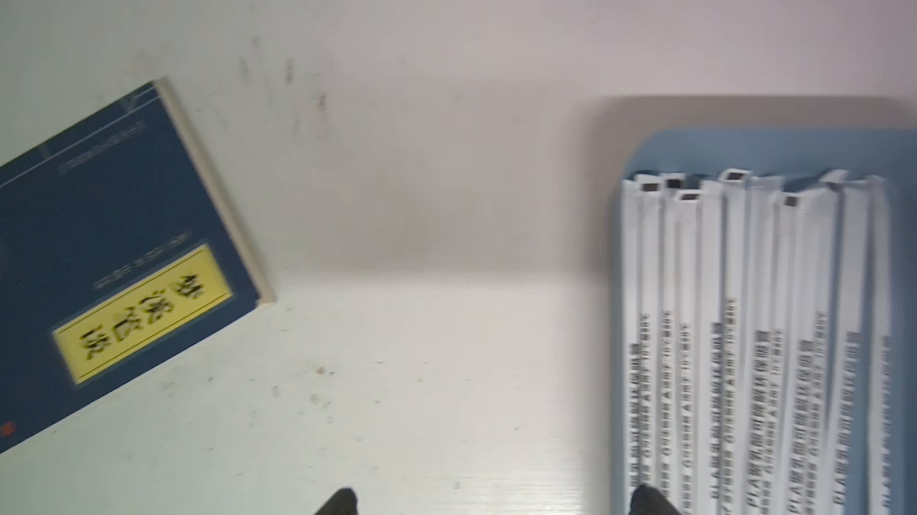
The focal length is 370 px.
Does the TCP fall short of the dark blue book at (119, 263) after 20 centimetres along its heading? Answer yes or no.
no
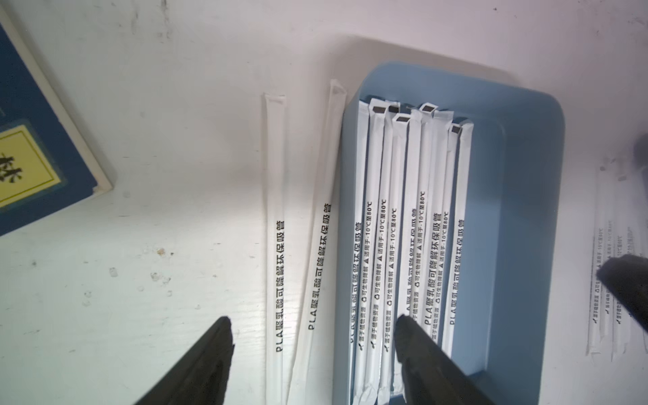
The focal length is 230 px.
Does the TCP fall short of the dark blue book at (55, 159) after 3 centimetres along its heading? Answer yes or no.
yes
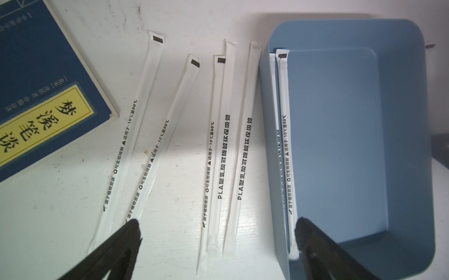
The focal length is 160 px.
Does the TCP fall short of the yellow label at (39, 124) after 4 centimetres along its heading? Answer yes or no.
yes
